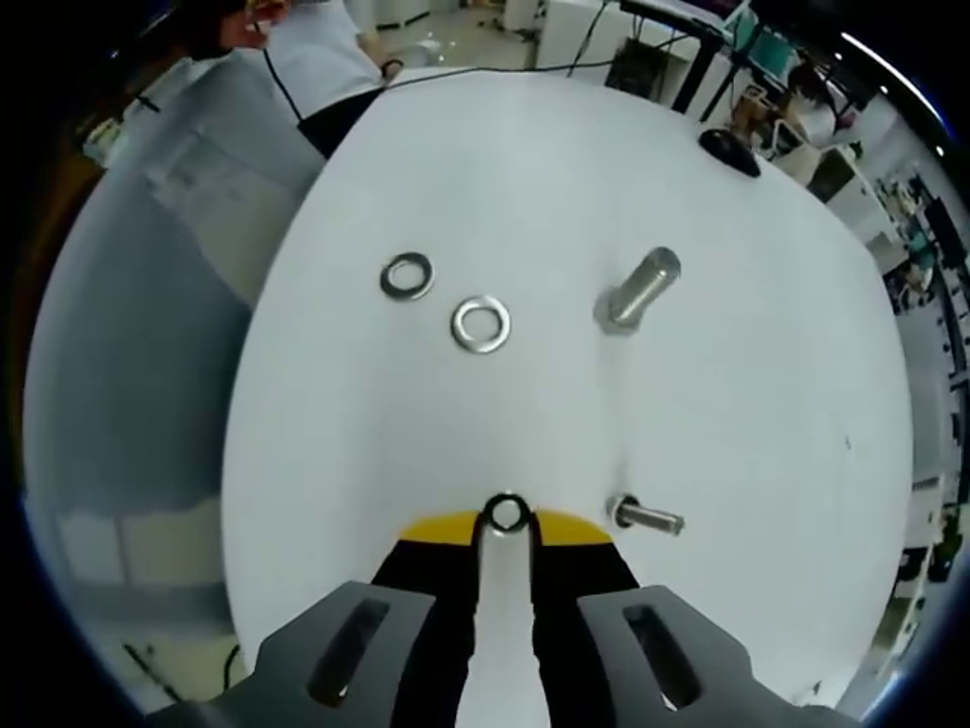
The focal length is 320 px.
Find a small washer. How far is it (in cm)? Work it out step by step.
Location: (490, 304)
Endpoints: (452, 324), (510, 324)
Span in pixels = 510 − 452 = 58 px
Physical span ≈ 3.4 cm
Distance = focal length × physical span / span in pixels = 320 × 3.4 / 58 = 18.8 cm
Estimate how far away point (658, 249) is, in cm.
13.4
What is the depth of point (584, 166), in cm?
23.7
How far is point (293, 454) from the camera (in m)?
0.16
